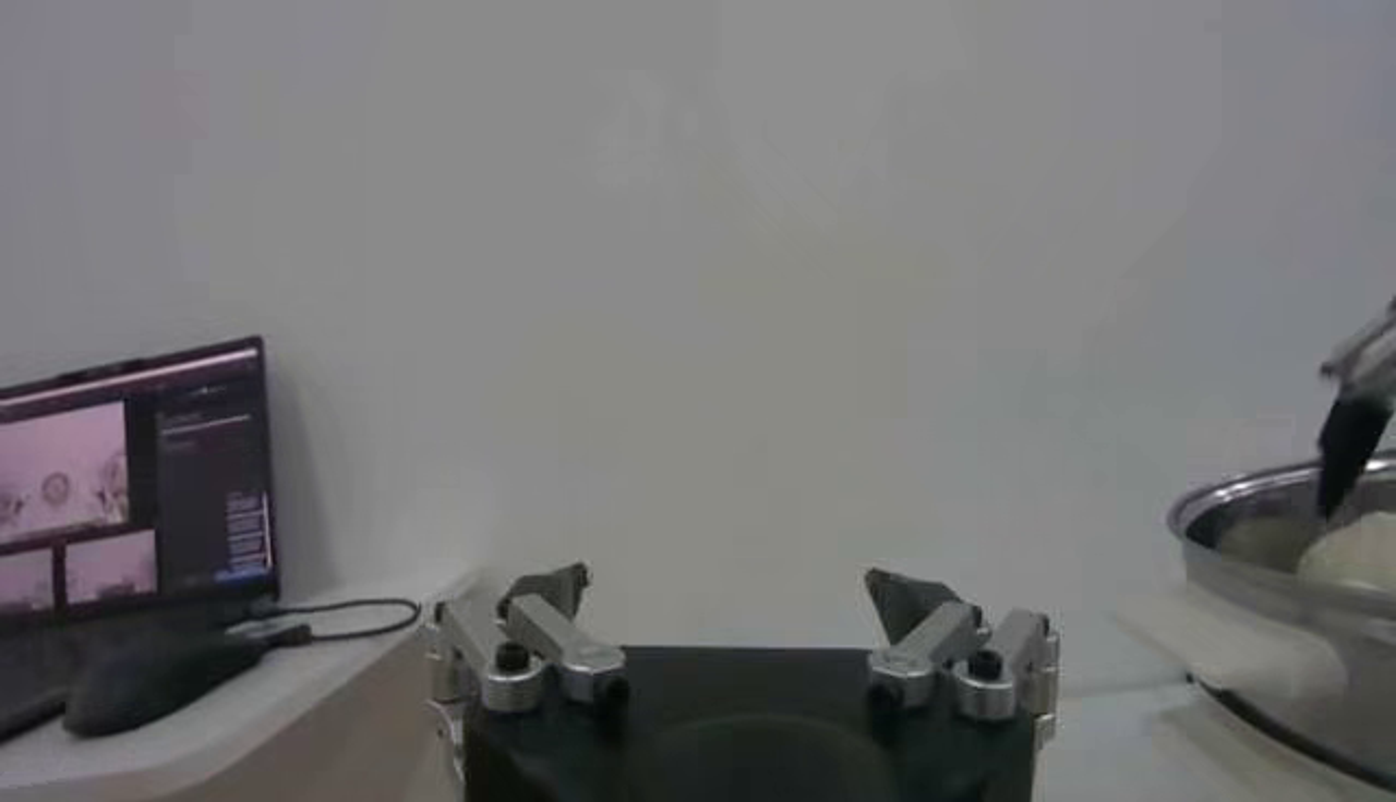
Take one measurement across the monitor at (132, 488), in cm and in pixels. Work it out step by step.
True size: about 23.6 cm
Edges: (116, 364), (147, 606)
Apparent size = sqrt((147 - 116)^2 + (606 - 364)^2) = 244 px
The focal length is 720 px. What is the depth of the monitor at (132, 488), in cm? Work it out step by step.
Depth = focal length * true size / apparent size = 720 * 23.6 / 244 = 69.6 cm
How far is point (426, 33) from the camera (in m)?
0.667
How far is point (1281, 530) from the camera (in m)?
0.415
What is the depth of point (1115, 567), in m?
0.614
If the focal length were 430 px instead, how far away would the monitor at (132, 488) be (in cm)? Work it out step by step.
Depth = focal length * true size / apparent size = 430 * 23.6 / 244 = 41.6 cm
